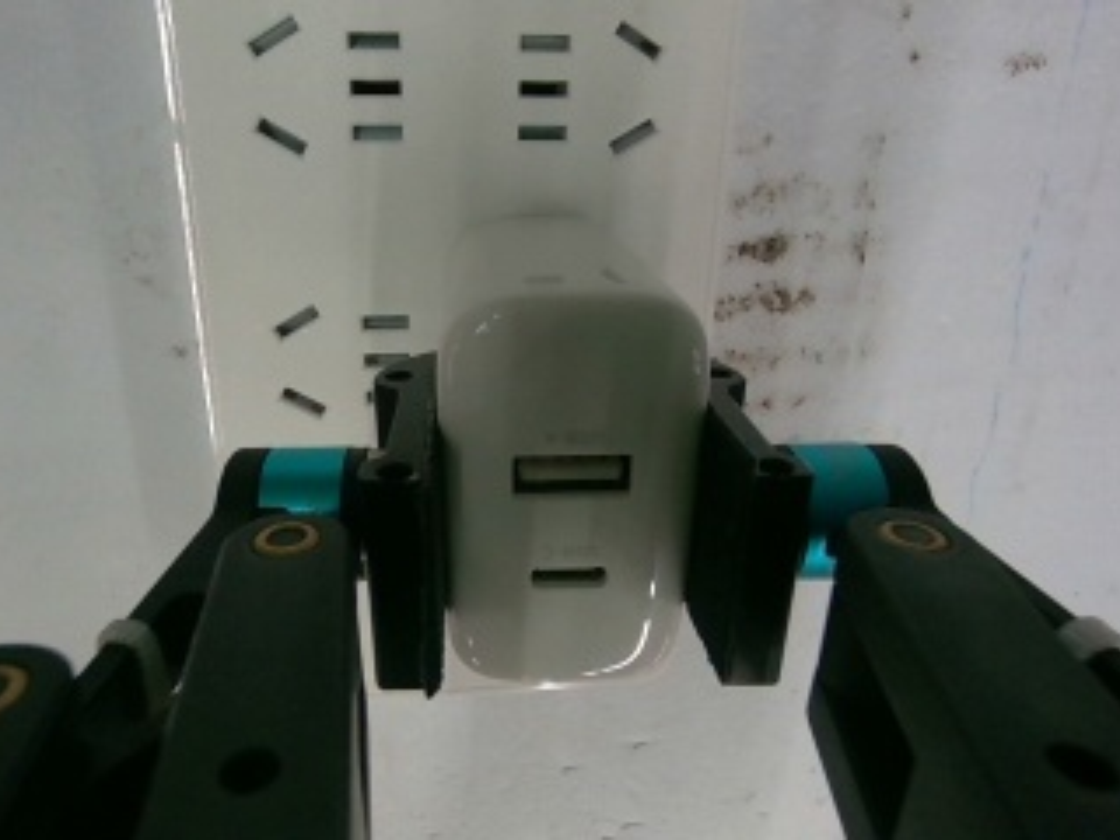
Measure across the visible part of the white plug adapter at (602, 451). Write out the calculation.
Real size: about 3.0 cm
Edge pixels: (446, 451), (694, 451)
Size in the image = 694 - 446 = 248 px
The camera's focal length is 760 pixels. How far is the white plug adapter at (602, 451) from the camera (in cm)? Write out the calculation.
Distance from the camera = focal length * real size / size in the image = 760 * 3.0 / 248 = 9.2 cm
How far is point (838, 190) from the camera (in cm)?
15.2
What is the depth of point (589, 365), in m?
0.088
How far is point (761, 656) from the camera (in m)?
0.088
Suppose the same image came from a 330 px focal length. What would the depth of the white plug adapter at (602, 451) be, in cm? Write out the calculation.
Distance from the camera = focal length * real size / size in the image = 330 * 3.0 / 248 = 4.0 cm
